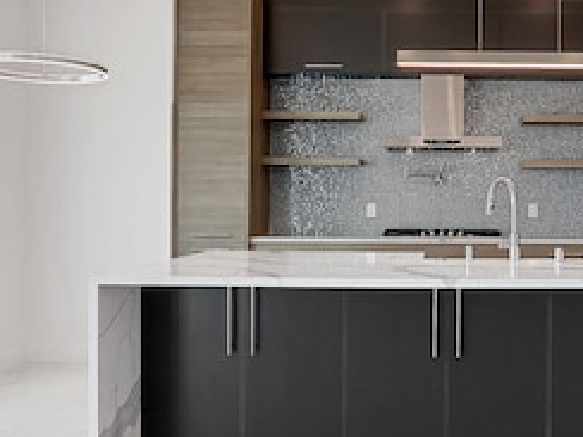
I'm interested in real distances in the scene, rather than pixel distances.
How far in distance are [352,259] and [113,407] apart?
45.1 inches

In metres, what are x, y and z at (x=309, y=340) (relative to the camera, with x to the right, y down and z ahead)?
(0.08, 0.46, 3.16)

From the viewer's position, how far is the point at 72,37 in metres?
6.01

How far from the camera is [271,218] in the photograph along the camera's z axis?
6329 millimetres

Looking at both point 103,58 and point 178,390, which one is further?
point 103,58

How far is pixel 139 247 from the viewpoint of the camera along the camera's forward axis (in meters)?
5.93

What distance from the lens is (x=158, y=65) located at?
19.3 ft

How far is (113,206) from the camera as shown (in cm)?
595

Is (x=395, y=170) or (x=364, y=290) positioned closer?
(x=364, y=290)

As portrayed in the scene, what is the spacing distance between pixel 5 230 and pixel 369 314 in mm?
3463

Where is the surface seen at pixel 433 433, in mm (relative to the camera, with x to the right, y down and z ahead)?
(539, 810, 3085)

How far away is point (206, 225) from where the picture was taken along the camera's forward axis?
5829 millimetres

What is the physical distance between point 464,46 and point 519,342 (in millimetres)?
3267

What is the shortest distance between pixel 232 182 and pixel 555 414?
3.26 metres

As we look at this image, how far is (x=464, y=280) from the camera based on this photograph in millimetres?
2789

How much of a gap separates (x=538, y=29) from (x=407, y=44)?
952mm

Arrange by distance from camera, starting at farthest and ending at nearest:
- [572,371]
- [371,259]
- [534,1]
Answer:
[534,1]
[371,259]
[572,371]

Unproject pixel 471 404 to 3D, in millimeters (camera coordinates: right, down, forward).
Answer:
(681, 703, 3058)

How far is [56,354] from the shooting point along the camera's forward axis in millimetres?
6046

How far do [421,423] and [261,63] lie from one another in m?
3.55

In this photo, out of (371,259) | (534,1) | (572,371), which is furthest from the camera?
(534,1)

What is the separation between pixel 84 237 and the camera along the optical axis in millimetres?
5994
